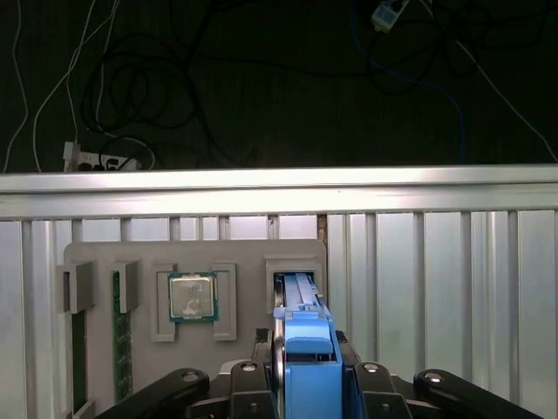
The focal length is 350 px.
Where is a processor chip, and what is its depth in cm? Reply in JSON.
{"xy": [193, 292], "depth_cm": 26.0}
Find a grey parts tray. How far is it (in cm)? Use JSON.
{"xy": [166, 345], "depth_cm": 27.2}
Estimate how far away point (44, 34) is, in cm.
110.1
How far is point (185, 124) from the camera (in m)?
1.10
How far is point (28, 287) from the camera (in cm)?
27.7
